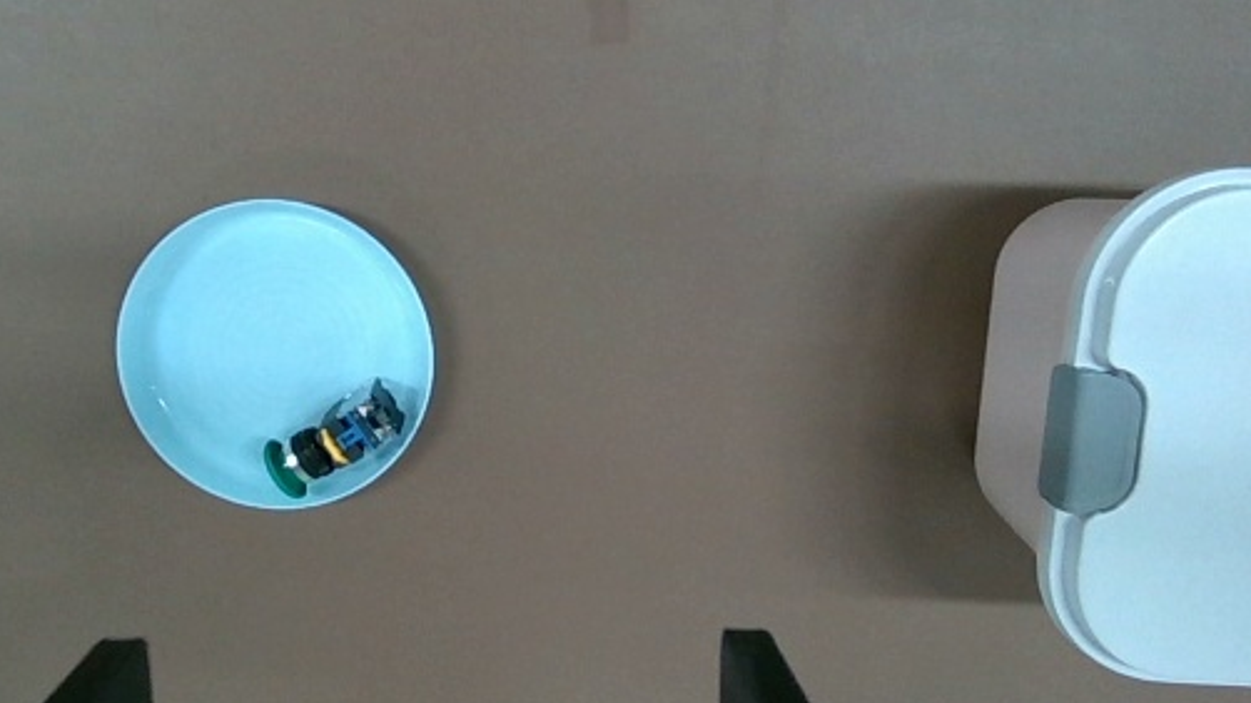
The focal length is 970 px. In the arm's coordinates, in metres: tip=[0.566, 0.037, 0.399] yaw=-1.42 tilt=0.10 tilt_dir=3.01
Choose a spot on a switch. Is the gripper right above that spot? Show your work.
Switch: pixel (327, 444)
Going straight down, the gripper lands at: (505, 266)
Error right in the picture ≈ -0.101 m
Error up in the picture ≈ -0.094 m
Picture right, in the arm's axes = (cos(yaw), sin(yaw)) = (cos(-1.42), sin(-1.42)) = (0.150, -0.989)
Picture up, in the arm's axes = (-sin(yaw), cos(yaw)) = (0.989, 0.150)
Move = error right × picture right + error up × picture up = -0.101 × (0.150, -0.989) + (-0.094) × (0.989, 0.150) = (-0.108, 0.086) m
Goal = tip + move = (0.566, 0.037) + (-0.108, 0.086) = (0.458, 0.123) m
Distance to move = √((-0.108)² + 0.086²) = 0.138 m
Lined up (within 0.02 m)? 0.138 ≥ 0.02, so no
